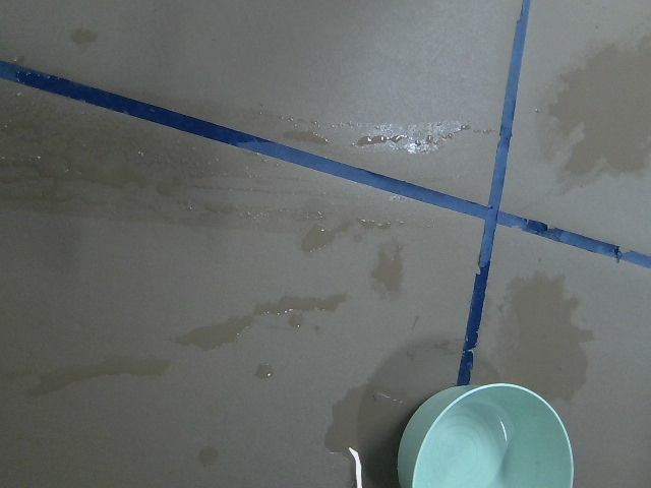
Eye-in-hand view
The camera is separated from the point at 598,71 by 15.5 inches.
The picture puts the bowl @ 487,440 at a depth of 13.3 inches.
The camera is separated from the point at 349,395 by 12.5 inches.
